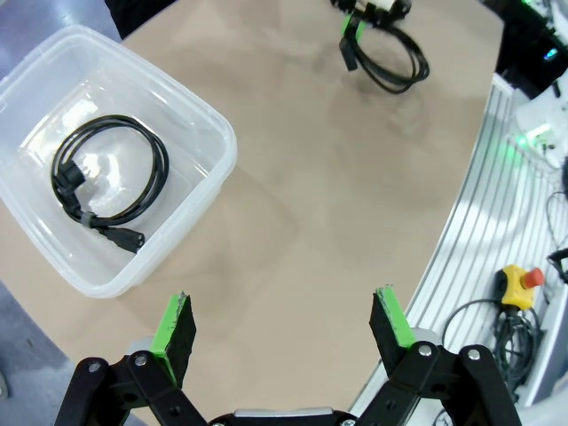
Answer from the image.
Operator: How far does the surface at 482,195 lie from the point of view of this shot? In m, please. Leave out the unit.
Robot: 0.627
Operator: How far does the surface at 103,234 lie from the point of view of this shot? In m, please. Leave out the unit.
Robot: 0.337
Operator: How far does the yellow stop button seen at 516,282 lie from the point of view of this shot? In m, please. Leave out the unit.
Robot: 0.512
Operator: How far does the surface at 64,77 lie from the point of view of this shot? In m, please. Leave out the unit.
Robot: 0.359
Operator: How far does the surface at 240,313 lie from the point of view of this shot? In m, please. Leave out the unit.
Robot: 0.355
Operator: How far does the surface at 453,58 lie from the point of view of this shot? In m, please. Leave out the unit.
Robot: 0.544
